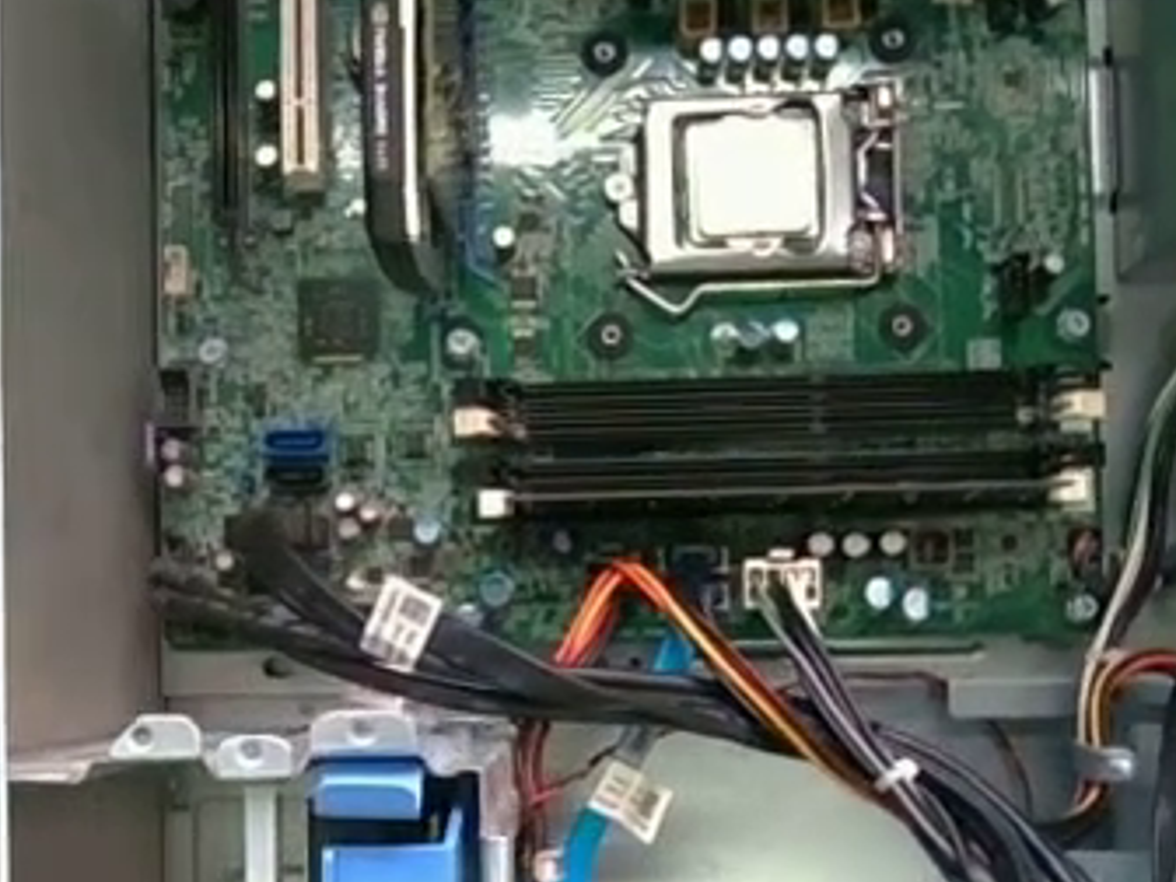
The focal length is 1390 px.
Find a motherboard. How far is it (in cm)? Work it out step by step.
Position in the image: (628, 124)
Opposite edges: (162, 208), (1090, 208)
Apparent span = 1090 - 162 = 928 px
Physical span ~ 24.2 cm
Depth = focal length * physical span / apparent span = 1390 * 24.2 / 928 = 36.2 cm
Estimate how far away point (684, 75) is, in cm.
36.0
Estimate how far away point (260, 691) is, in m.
0.37
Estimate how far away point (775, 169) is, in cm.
35.5
